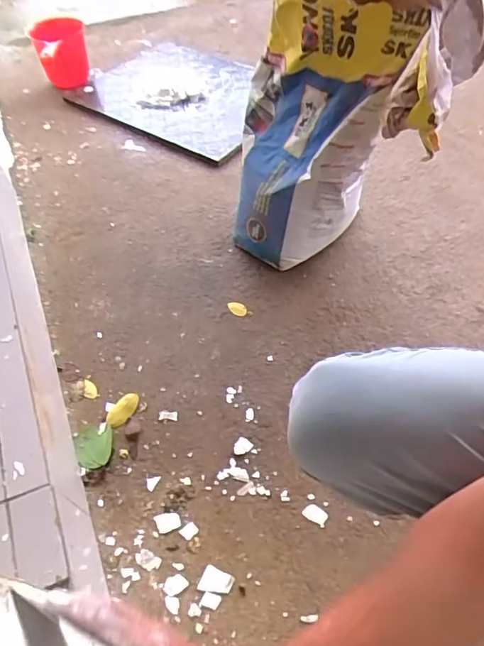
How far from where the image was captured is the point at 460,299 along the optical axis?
2.753 ft

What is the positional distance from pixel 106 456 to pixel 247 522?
21.3cm

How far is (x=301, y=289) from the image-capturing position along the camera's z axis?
856 mm

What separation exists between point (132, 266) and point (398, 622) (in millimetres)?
717

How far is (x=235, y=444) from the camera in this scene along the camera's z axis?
0.69 m

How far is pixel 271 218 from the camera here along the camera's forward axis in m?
0.83

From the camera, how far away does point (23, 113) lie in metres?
1.19

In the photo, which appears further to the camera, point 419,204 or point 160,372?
point 419,204

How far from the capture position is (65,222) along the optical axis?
38.32 inches

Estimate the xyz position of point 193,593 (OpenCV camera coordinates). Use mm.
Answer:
(-57, 320, 580)

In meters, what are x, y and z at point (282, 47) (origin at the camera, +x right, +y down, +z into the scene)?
(0.064, -0.433, 0.771)

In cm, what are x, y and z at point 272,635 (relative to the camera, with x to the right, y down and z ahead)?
(3.5, 35.2, 55.3)

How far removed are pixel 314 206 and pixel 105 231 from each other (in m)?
0.41

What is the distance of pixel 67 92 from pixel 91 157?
0.941 feet

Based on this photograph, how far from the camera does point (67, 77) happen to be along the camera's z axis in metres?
1.19

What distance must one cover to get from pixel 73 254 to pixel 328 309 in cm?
48.0

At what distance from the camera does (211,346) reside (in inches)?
30.97

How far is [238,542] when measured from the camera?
0.61 m

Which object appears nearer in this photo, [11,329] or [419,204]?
[11,329]

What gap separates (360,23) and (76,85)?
0.86 metres

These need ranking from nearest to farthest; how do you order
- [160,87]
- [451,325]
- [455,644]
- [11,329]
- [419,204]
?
[455,644]
[11,329]
[451,325]
[419,204]
[160,87]

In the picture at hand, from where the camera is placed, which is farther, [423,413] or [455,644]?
[423,413]

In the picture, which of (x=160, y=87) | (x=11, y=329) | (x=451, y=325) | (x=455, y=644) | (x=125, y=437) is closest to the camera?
(x=455, y=644)
